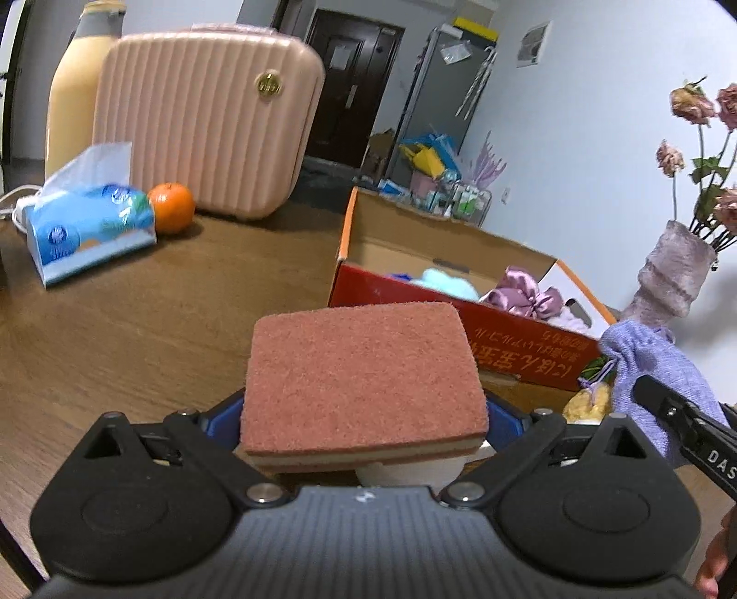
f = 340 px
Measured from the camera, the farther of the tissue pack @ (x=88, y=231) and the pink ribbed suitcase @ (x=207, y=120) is the pink ribbed suitcase.
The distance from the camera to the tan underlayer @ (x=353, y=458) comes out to 11.2 cm.
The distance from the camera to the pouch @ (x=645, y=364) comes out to 18.2 cm.
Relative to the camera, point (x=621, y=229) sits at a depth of 86.2 cm.
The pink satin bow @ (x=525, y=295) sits 34.7 cm from the camera.
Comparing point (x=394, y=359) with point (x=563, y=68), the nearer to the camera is point (x=394, y=359).
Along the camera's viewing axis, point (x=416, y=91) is 244.0 cm out.
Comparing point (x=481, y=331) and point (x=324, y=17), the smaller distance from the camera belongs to point (x=481, y=331).
